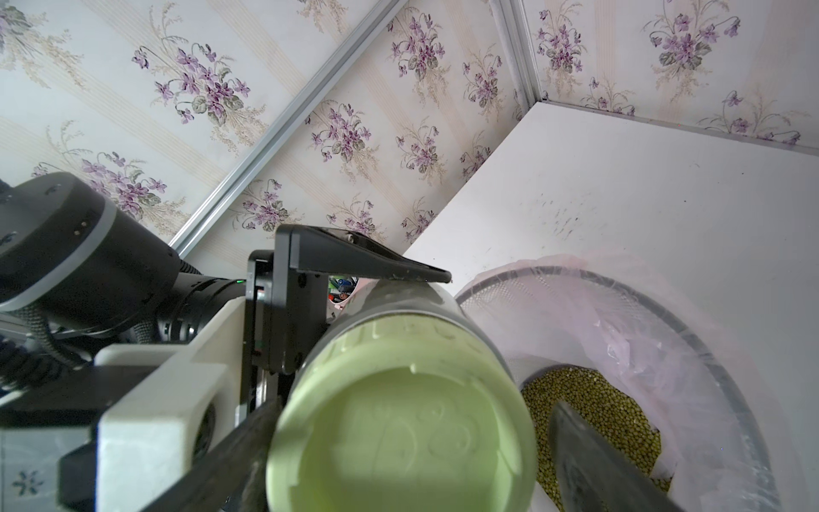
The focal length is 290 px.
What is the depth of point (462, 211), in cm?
71.3
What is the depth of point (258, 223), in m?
0.598
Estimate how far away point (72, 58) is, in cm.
38.2
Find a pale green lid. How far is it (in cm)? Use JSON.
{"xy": [354, 440], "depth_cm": 8.5}
